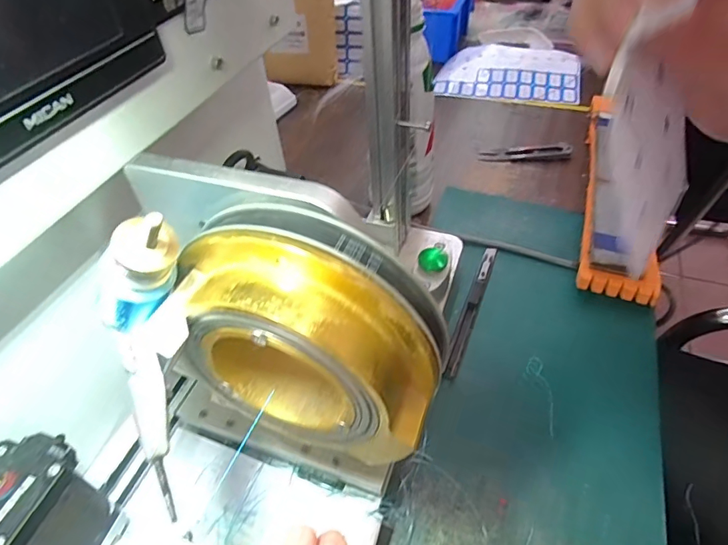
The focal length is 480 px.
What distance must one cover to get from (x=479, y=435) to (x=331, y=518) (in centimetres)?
11.5

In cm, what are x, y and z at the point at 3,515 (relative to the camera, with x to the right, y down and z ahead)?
(-15.2, 10.2, 19.9)

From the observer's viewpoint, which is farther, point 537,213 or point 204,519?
point 537,213

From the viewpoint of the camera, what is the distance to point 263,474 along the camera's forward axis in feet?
0.95

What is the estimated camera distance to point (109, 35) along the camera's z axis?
19.7 centimetres

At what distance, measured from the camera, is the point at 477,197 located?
50.3 centimetres

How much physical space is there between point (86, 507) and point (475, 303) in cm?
29.9

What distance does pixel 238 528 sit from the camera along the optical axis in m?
0.27

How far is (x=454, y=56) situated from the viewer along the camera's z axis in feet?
2.36

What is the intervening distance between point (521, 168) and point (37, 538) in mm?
522

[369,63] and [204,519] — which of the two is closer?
[204,519]

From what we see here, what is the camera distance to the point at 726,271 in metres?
1.22

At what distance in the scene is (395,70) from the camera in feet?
1.03

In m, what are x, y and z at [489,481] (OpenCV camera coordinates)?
(0.079, 0.133, 0.304)

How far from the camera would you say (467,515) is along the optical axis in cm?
29.2

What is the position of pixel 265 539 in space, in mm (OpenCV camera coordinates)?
(-54, 147, 261)

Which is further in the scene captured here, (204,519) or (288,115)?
(288,115)

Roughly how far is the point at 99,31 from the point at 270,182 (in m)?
0.10

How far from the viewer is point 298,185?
0.18 metres

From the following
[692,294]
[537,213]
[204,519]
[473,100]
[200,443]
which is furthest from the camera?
[692,294]

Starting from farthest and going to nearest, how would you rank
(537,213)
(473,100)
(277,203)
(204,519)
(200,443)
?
1. (473,100)
2. (537,213)
3. (200,443)
4. (204,519)
5. (277,203)

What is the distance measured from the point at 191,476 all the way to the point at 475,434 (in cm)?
18.5

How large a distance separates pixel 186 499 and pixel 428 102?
348 millimetres
